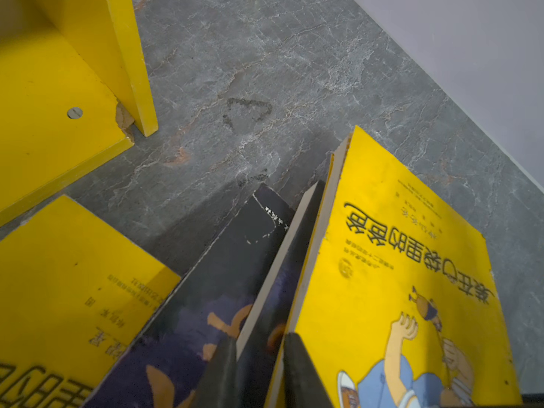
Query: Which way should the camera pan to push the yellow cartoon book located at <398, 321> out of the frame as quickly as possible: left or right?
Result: left
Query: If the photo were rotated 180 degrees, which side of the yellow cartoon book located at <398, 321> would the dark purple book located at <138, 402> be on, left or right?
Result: right
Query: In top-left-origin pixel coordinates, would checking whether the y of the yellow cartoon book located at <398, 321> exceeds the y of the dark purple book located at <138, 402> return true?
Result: no
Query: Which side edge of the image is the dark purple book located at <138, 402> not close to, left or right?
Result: right
